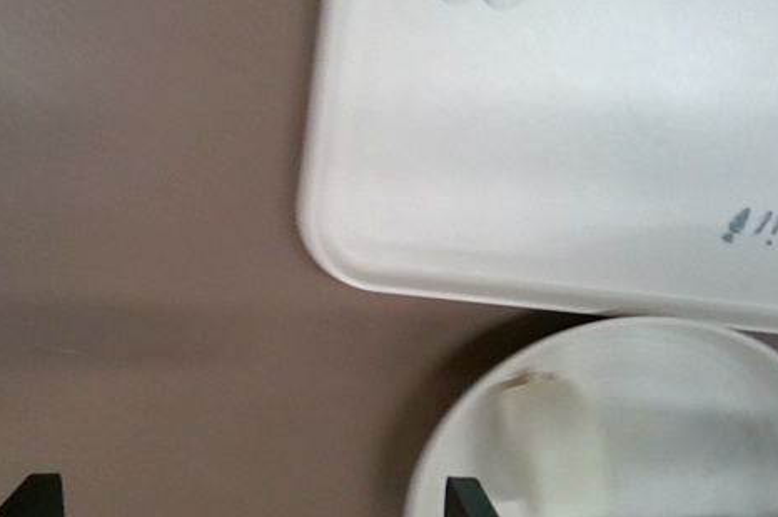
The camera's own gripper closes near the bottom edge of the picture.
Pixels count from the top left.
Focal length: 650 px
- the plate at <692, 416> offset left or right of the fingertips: 19.8 centimetres right
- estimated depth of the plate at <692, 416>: 30.2 centimetres
